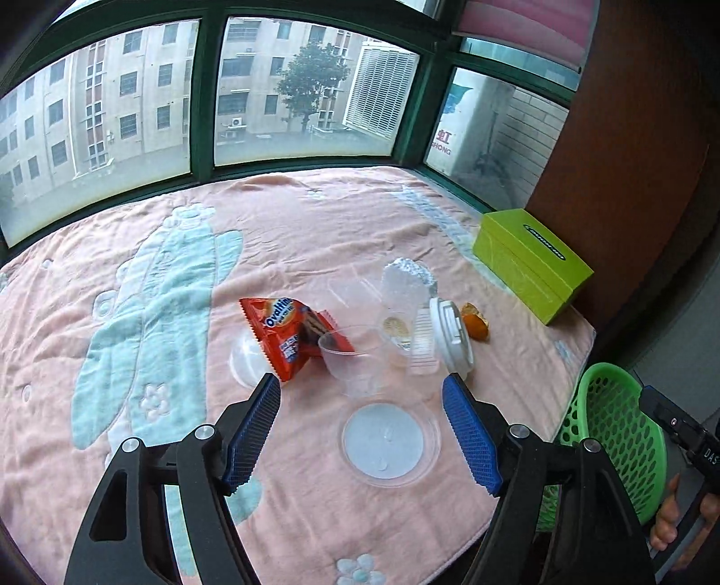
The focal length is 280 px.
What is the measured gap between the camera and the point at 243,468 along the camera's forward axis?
6.8cm

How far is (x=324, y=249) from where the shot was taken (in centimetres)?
40.6

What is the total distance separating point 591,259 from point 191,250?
714 mm

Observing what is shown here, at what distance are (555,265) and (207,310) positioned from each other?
50.5cm

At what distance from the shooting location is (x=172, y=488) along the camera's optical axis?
0.504ft

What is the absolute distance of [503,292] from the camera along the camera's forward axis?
1.418 ft

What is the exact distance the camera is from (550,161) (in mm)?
405

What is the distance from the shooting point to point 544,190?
441mm

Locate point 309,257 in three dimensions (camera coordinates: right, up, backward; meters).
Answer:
(-0.071, 0.070, -0.388)

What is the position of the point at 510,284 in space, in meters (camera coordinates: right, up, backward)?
(0.269, 0.040, -0.442)

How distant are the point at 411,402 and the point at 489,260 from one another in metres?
0.34

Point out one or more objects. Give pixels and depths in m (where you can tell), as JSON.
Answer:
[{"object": "red Ovaltine wrapper", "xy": [288, 333], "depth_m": 0.227}, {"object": "flat clear lid", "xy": [387, 441]}, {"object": "pink blanket", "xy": [135, 279], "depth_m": 0.292}, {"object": "orange peel", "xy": [475, 322], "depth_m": 0.332}, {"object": "white cup lid", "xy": [450, 333], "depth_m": 0.251}, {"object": "basket", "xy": [617, 432]}]

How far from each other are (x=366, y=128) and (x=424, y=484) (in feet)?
2.78

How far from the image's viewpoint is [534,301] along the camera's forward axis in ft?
1.33

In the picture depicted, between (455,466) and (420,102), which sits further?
(420,102)

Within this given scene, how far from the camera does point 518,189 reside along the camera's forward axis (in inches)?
41.63

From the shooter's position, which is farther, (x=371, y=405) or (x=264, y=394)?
(x=371, y=405)

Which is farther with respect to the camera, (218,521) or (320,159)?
(320,159)
